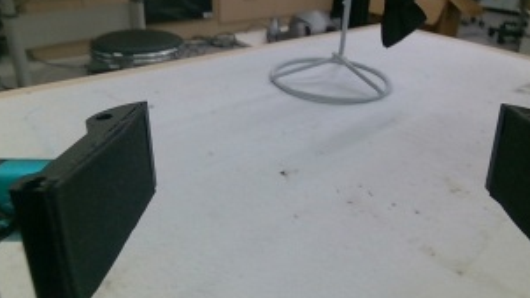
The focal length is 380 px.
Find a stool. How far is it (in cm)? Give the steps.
Location: (130, 48)
Edge pixels: (91, 54), (181, 39)
Apparent span = √((181 − 91)² + (54 − 39)²) = 91 px
True span ≈ 29.8 cm
Distance = focal length × true span / apparent span = 380 × 29.8 / 91 = 124.4 cm
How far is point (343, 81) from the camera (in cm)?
44.0
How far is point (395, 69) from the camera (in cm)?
49.0
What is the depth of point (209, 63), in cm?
46.7
